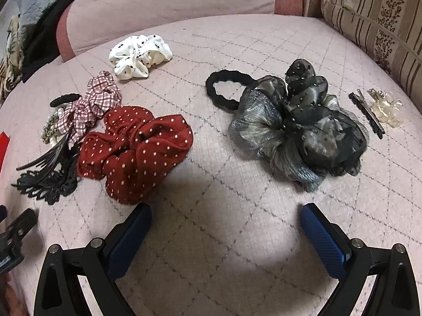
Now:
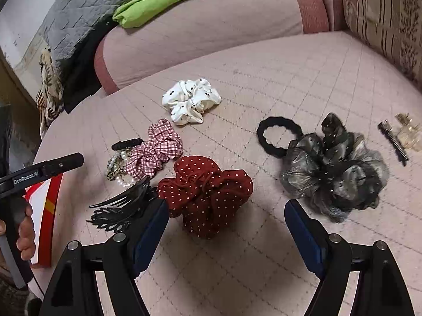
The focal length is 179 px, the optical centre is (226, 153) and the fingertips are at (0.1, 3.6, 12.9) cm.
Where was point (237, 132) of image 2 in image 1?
[184, 86]
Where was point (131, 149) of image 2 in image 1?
[68, 105]
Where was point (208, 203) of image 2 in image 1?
[132, 156]
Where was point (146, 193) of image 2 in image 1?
[69, 149]
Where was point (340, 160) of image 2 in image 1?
[312, 104]
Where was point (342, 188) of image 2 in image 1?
[317, 139]
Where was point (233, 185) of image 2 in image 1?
[167, 135]
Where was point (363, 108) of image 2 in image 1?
[332, 77]
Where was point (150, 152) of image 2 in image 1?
[84, 104]
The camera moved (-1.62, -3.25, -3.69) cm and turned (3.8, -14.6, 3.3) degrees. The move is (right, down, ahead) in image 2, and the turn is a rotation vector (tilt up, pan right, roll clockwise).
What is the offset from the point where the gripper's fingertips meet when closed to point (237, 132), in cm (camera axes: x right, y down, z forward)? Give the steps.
Match in image 1: (184, 86)
Lens distortion: too large to triangulate
Depth by eye ≈ 22.9 cm
Right of the camera = (x − centre x) × depth ÷ focal length = (237 − 226) × 22.9 ÷ 179 = 1.4 cm
Down from the camera = (y − centre y) × depth ÷ focal length = (132 − 153) × 22.9 ÷ 179 = -2.7 cm
Offset = (right, down, depth) − fingertips = (1.4, -2.7, 22.9) − (0.1, 3.6, 12.9) = (1.3, -6.3, 10.0) cm
If I closed now, would that point be between the fingertips? no
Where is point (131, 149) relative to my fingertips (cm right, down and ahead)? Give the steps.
Match in image 1: (68, 105)
Lens distortion: too large to triangulate
Depth by eye ≈ 24.2 cm
Right of the camera ≈ -14.2 cm
Down from the camera ≈ -0.5 cm
Offset = (right, down, depth) − fingertips = (-14.2, -0.5, 24.2) − (0.1, 3.6, 12.9) = (-14.3, -4.1, 11.3) cm
If I closed now, would that point be between the fingertips? no
